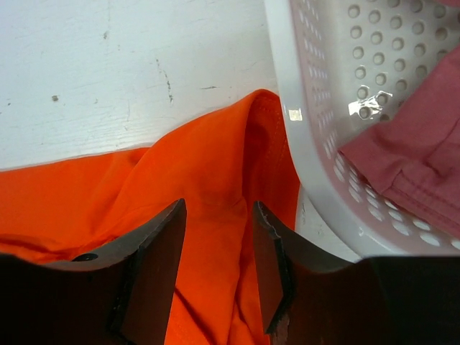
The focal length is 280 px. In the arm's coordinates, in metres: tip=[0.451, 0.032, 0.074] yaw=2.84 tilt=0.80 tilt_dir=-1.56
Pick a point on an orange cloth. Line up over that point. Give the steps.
Orange cloth: pixel (226, 161)
Spot straight below the gripper: (237, 195)
Error right in the image: about -0.006 m
Error up in the image: about 0.022 m
Image right, in the arm's axes = (cos(yaw), sin(yaw)) = (cos(2.84), sin(2.84)) = (-0.955, 0.297)
Image up, in the arm's axes = (-sin(yaw), cos(yaw)) = (-0.297, -0.955)
Move = error right * image right + error up * image up = -0.006 * (-0.955, 0.297) + 0.022 * (-0.297, -0.955) = (-0.001, -0.023) m
New position = tip + move = (0.451, 0.032) + (-0.001, -0.023) = (0.450, 0.009) m
Distance to move = sqrt((-0.001)^2 + (-0.023)^2) = 0.023 m
Lined up to begin with (within 0.02 m)? 0.023 >= 0.02, so no
